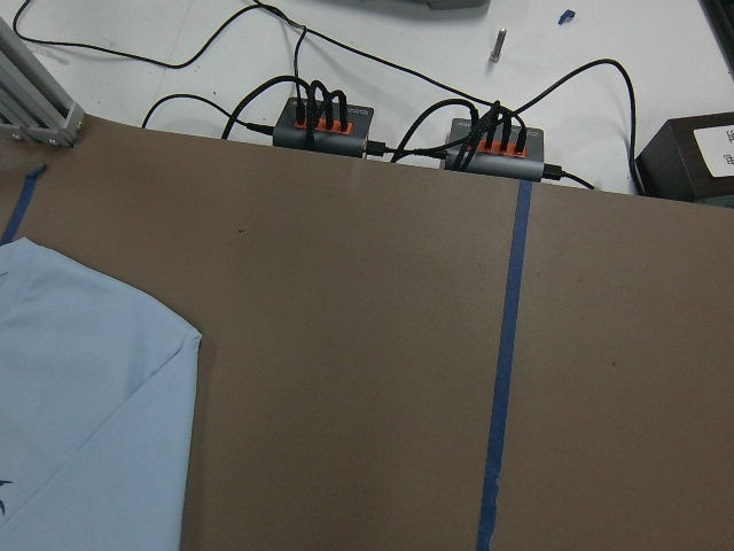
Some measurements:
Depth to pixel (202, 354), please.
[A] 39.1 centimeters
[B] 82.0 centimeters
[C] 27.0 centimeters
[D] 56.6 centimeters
A
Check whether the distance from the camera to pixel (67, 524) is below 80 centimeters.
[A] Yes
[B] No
A
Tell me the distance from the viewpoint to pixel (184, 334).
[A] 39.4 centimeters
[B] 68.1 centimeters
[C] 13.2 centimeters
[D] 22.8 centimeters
A
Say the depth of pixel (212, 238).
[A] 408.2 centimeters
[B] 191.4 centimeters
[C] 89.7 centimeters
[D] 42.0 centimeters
D
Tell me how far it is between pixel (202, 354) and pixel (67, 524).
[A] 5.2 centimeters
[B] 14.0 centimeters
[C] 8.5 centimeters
B
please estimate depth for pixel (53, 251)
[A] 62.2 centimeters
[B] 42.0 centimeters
B
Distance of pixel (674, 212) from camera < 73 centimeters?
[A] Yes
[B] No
A
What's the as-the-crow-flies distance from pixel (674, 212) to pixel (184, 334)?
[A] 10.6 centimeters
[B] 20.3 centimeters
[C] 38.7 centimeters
C
